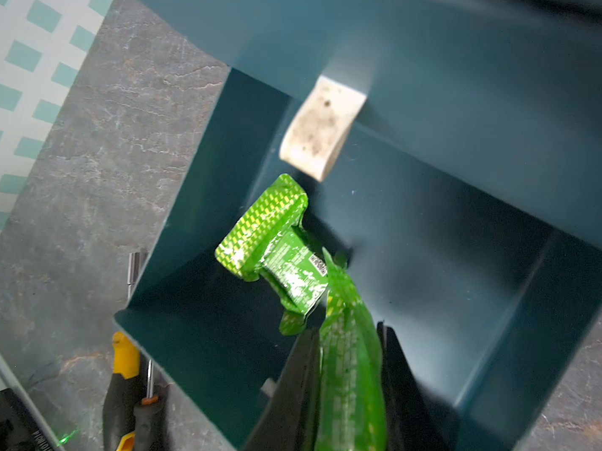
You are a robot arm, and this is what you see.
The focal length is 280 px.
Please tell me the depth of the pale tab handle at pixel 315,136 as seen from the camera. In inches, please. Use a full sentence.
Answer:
The camera sees the pale tab handle at pixel 315,136 at a depth of 2.8 inches.
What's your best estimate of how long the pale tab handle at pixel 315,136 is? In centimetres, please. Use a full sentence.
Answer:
The object referred to as the pale tab handle at pixel 315,136 is roughly 2.3 centimetres long.
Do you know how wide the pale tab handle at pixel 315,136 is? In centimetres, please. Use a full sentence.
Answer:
The span of the pale tab handle at pixel 315,136 from edge to edge is 1.4 centimetres.
